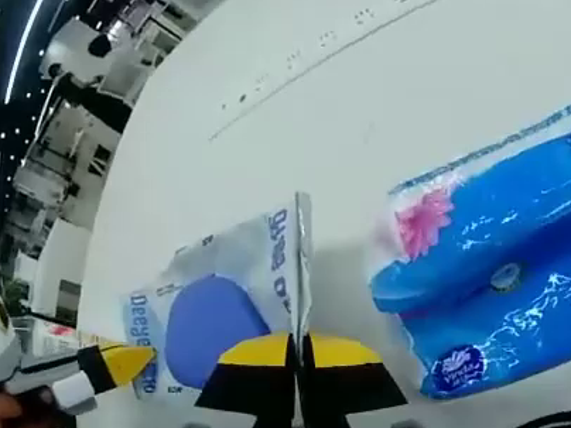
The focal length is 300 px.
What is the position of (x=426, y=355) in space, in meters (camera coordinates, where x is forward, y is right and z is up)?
(0.095, 0.053, -0.054)

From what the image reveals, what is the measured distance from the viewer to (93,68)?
2.35 m

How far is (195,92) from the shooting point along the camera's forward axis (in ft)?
1.41

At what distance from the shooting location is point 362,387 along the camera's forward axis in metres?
0.07

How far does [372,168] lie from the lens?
0.553 ft

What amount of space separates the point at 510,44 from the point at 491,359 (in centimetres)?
18.2

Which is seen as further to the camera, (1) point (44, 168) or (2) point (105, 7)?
(1) point (44, 168)

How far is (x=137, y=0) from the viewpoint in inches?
91.39

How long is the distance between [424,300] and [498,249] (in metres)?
0.03

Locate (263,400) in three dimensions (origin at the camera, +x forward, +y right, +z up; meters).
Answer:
(0.071, -0.007, -0.052)

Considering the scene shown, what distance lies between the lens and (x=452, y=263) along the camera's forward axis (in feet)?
0.27

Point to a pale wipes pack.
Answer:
(215,304)

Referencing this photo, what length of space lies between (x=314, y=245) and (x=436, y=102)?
114 mm

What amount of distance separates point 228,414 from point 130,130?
0.76 m

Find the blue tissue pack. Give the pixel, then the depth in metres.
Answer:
(526, 262), 0.075 metres

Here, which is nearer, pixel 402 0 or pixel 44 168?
pixel 402 0

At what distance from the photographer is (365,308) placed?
0.14 m

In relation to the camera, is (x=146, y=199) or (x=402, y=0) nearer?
(x=402, y=0)

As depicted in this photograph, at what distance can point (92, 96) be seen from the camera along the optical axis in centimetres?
253.2
